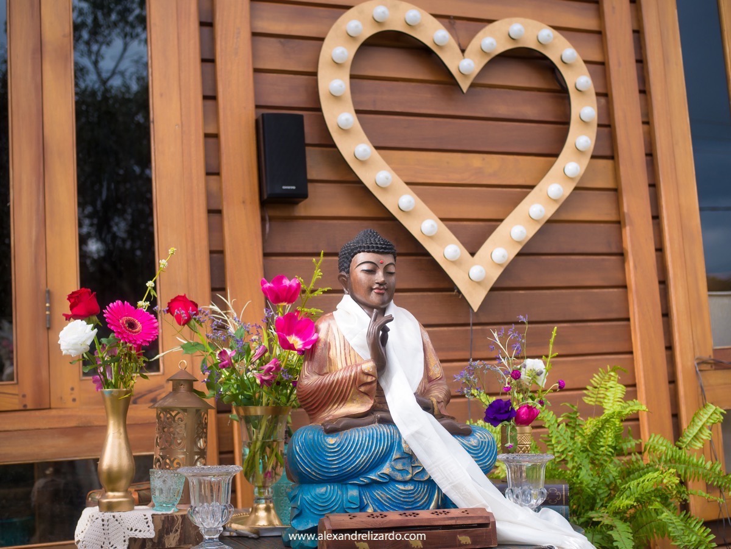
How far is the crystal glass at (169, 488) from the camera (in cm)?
206.0
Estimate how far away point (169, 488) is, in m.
2.03
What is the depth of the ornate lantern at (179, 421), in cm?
219.0
